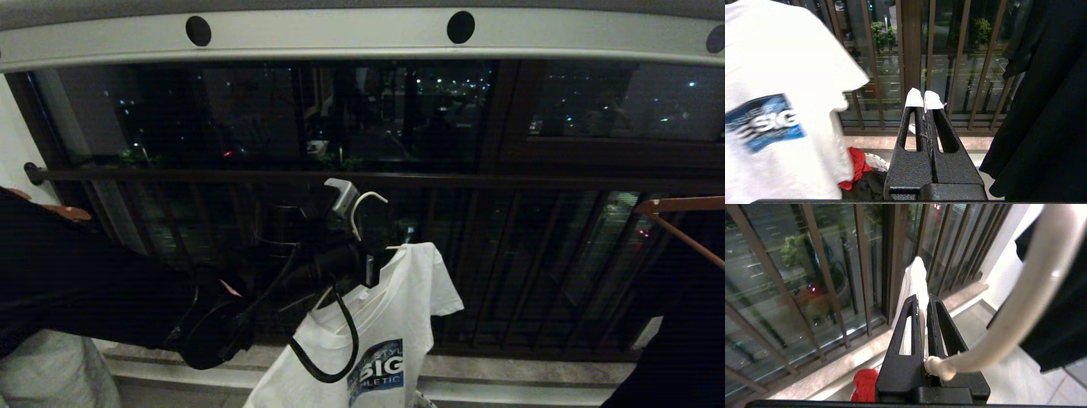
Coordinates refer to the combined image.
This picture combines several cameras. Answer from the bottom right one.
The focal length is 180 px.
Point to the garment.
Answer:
(917, 274)

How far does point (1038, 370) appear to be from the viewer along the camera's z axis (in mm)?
1313

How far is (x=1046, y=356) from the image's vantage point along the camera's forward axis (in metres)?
0.695

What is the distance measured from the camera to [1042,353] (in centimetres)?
69.6

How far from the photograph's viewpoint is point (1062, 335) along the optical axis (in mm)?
623
